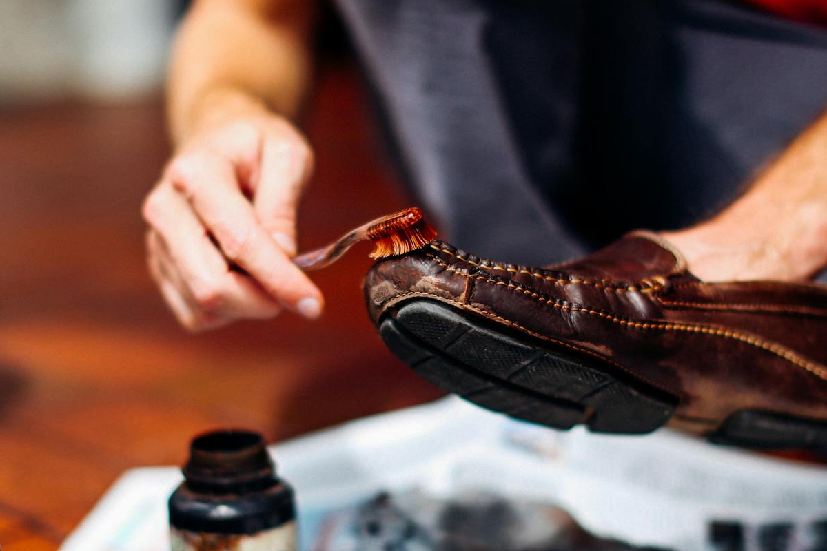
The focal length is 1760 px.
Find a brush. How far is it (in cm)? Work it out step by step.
Location: (381, 236)
Edges: (293, 262), (429, 224)
Size in the image = √((429 − 293)² + (262 − 224)²) = 141 px
Actual size ≈ 7.0 cm
Depth = focal length × actual size / size in the image = 1760 × 7.0 / 141 = 87.4 cm
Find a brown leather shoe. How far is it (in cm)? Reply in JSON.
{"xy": [636, 345], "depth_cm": 90.9}
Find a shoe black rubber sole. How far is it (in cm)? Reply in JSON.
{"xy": [565, 379], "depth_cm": 90.1}
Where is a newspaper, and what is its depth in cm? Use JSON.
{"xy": [610, 488], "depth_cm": 116.0}
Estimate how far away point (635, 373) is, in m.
0.917
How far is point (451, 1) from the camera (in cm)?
119.6
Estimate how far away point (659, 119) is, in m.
1.280
